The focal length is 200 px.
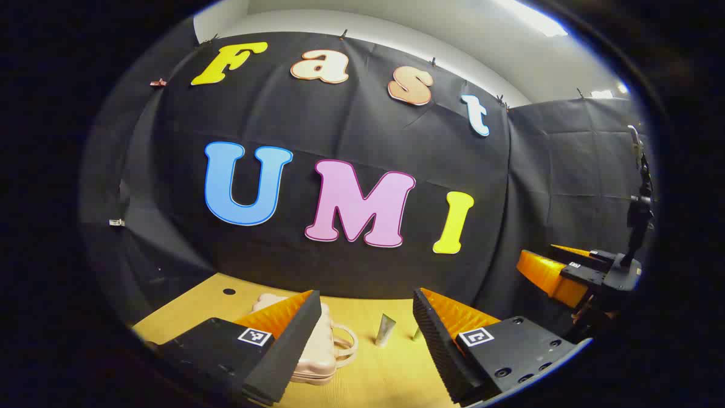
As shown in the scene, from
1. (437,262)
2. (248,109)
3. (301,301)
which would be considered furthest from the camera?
(437,262)

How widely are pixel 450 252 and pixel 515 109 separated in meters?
1.062

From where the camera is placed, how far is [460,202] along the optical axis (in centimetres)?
73.9

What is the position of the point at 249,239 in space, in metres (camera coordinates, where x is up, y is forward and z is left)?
(-0.146, 0.612, 0.411)

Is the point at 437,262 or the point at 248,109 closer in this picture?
the point at 248,109

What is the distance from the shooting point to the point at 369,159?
63.7cm

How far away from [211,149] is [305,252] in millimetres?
549

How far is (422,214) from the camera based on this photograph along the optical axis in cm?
70.6

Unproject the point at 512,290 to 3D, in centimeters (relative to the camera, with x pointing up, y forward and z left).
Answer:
(-50.0, 66.7, -75.1)

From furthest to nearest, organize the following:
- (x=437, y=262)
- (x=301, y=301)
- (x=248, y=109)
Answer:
(x=437, y=262) > (x=248, y=109) > (x=301, y=301)

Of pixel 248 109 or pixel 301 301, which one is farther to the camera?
pixel 248 109

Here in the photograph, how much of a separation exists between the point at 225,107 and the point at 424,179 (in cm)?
83.2

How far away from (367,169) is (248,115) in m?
0.489

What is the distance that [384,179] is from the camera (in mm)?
651

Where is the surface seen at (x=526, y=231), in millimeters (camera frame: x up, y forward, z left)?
(-160, 694, -802)

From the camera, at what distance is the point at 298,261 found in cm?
65.1

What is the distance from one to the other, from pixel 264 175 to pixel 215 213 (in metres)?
0.254

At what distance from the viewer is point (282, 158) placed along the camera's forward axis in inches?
22.50

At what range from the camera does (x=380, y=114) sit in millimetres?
634

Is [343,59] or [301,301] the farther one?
[343,59]

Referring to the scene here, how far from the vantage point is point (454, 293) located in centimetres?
80.5

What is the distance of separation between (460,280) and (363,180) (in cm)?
71.9

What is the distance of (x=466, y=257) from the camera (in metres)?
0.785
